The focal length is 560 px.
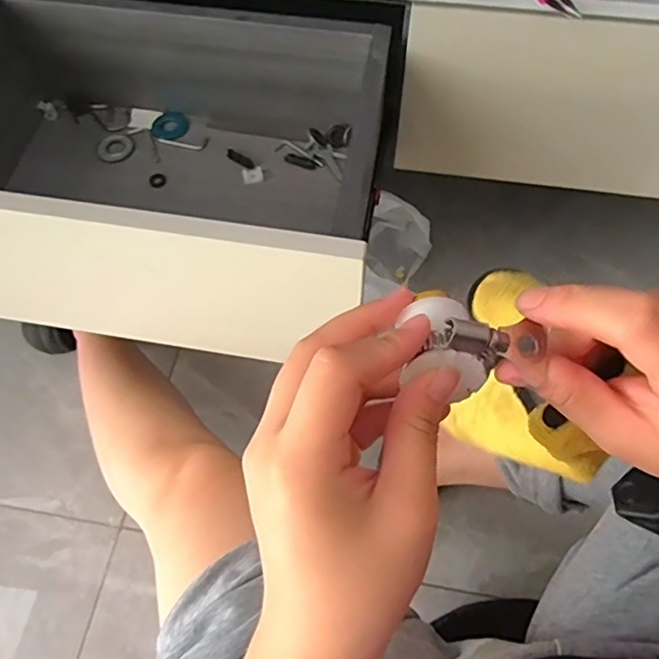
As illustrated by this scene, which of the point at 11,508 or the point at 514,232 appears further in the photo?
the point at 514,232

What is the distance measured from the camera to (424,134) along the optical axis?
0.665 metres

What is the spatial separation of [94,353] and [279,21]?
1.374ft

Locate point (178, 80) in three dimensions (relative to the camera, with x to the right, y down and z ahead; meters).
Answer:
(-0.181, -0.298, 0.673)

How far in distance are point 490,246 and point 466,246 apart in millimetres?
42

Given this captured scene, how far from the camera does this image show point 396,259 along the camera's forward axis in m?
0.912

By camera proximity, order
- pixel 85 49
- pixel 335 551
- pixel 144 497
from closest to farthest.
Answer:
pixel 335 551 → pixel 144 497 → pixel 85 49

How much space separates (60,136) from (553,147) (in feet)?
1.954

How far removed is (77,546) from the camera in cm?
73.2

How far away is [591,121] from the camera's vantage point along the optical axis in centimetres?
61.6

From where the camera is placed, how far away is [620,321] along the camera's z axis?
0.580 ft

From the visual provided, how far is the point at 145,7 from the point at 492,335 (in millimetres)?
580

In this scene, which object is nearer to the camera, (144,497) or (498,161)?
(144,497)

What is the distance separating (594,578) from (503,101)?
18.71 inches

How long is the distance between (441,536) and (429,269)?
42.7 cm

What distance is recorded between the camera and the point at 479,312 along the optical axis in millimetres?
389

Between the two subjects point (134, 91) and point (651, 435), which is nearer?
point (651, 435)

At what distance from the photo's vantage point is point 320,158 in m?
0.675

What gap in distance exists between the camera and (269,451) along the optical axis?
18.6 centimetres

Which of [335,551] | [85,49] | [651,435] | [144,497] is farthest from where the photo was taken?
[85,49]

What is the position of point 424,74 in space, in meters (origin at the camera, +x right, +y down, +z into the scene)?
(0.101, -0.272, 0.596)

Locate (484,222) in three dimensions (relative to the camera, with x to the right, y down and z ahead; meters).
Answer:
(0.265, -0.182, 0.958)

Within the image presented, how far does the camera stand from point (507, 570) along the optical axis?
0.718m
